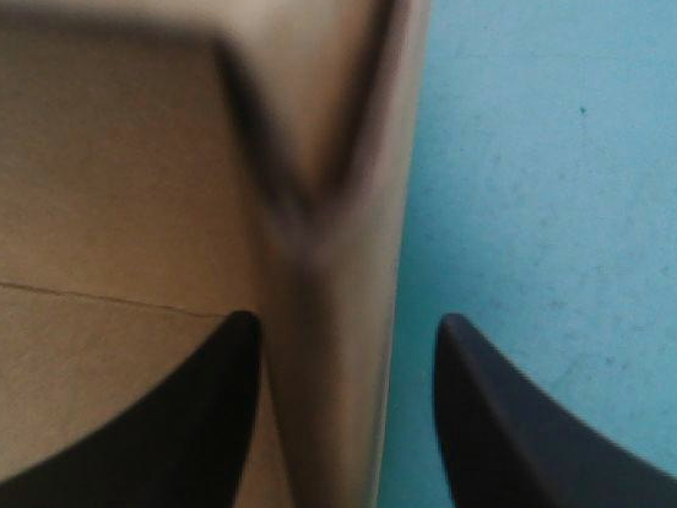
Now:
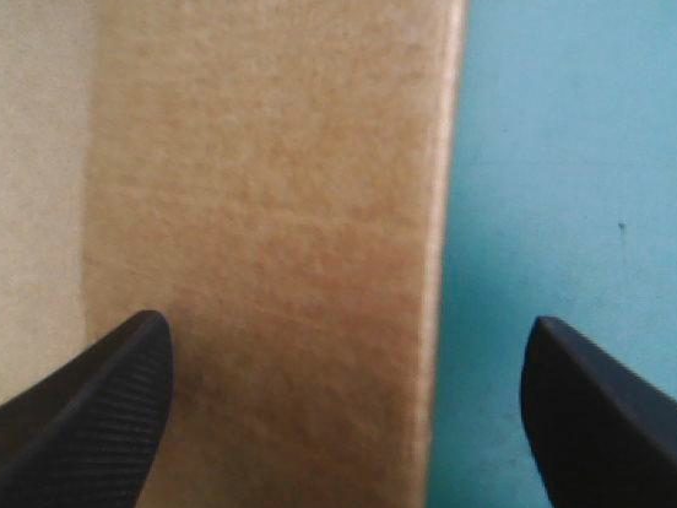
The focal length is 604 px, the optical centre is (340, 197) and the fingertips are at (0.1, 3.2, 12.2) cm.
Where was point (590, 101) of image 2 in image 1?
[559, 2]
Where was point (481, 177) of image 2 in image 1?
[464, 67]
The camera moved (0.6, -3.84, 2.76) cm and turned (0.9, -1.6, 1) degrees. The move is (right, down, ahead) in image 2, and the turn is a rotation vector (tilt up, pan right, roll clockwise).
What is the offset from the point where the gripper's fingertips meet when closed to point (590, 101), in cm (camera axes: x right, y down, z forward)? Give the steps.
In image 1: (559, 2)
Lens distortion: small
With the camera's turn undone = (559, 2) rotated by (-0.9, 1.6, -1) degrees = (574, 6)
Shift in y = 6 − 101 = -95 px
Pixels from centre = 6 − 197 = -191 px
Depth = (focal length × move down − pixels from centre × move ahead) / shift = (604 × (-3.84) − (-191) × 2.76) / (-95) = (-2319.36 − (-527.16)) / (-95) = -1792.2 / (-95) = 18.9 cm
Right of the camera = (x − centre x) × depth / focal length = (590 − 340) × 18.9 / 604 = 7.8 cm
Down from the camera = (y − centre y) × depth / focal length = (101 − 197) × 18.9 / 604 = -3.0 cm
From the fingertips = (right, down, depth) − fingertips = (7.8, -3.0, 18.9) − (0.1, 3.2, 12.2) = (7.7, -6.2, 6.7) cm
Between the fingers? no
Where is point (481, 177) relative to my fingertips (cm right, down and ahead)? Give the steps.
In image 1: (464, 67)
Lens distortion: small
With the camera's turn undone = (464, 67) rotated by (-0.9, 1.6, -1) degrees = (479, 74)
Shift in y = 74 − 177 = -103 px
Pixels from centre = 74 − 197 = -123 px
Depth = (focal length × move down − pixels from centre × move ahead) / shift = (604 × (-3.84) − (-123) × 2.76) / (-103) = (-2319.36 − (-339.48)) / (-103) = -1979.88 / (-103) = 19.2 cm
Right of the camera = (x − centre x) × depth / focal length = (481 − 340) × 19.2 / 604 = 4.5 cm
Down from the camera = (y − centre y) × depth / focal length = (177 − 197) × 19.2 / 604 = -0.6 cm
From the fingertips = (right, down, depth) − fingertips = (4.5, -0.6, 19.2) − (0.1, 3.2, 12.2) = (4.4, -3.8, 7.0) cm
Between the fingers? no
